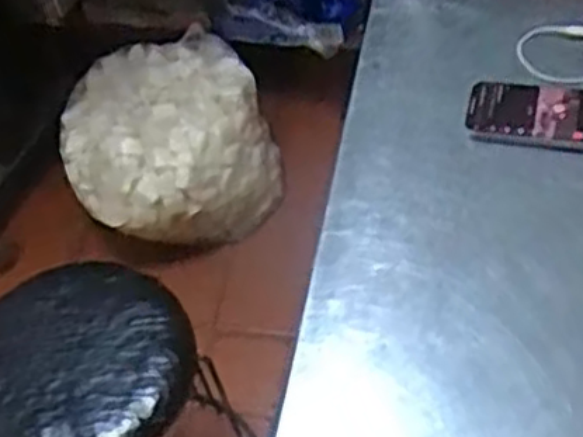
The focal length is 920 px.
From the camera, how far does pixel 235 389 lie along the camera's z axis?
1.734m

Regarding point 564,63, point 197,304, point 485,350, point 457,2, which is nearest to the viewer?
point 485,350

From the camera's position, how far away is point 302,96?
6.821 feet

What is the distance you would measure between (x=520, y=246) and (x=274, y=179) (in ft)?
3.881

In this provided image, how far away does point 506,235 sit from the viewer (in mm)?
771

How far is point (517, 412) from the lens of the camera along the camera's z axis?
2.204 feet

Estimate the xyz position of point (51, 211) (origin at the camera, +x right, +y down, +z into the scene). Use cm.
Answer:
(-44.5, -1.3, 175.7)

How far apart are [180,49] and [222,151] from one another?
0.291m

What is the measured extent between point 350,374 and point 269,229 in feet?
3.906

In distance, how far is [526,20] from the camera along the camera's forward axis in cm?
94.6

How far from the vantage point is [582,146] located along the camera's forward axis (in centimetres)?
82.4

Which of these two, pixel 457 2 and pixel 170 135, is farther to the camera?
pixel 170 135

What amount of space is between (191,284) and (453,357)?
1133 millimetres

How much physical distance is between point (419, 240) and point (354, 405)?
6.46 inches

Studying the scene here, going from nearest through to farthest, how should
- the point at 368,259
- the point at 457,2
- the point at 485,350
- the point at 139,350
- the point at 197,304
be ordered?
the point at 485,350, the point at 368,259, the point at 457,2, the point at 139,350, the point at 197,304

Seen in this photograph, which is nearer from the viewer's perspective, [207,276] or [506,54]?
[506,54]

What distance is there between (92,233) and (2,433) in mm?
717

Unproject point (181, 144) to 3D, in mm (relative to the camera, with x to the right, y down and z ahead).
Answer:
(-203, -139, 1741)

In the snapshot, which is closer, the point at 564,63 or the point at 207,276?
the point at 564,63

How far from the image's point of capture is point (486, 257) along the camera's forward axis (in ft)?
2.492

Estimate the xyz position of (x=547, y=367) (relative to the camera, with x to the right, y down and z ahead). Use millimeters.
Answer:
(196, 114, 696)

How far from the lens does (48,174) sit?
1.770 metres

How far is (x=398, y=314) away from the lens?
74.0 cm
